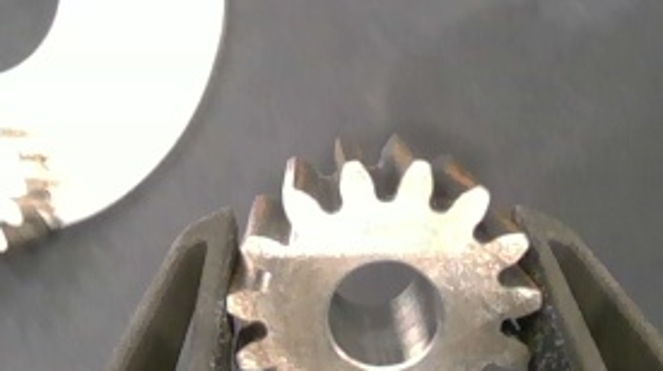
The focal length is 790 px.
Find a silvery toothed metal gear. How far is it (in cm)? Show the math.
Position in the image: (379, 355)
Endpoints: (243, 260), (502, 327)
Apparent span = √((502 − 243)² + (327 − 260)²) = 268 px
True span ≈ 3.5 cm
Depth = focal length × true span ÷ apparent span = 790 × 3.5 ÷ 268 = 10.3 cm
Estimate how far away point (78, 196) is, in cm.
22.5
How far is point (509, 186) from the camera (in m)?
0.22
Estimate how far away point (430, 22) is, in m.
0.21
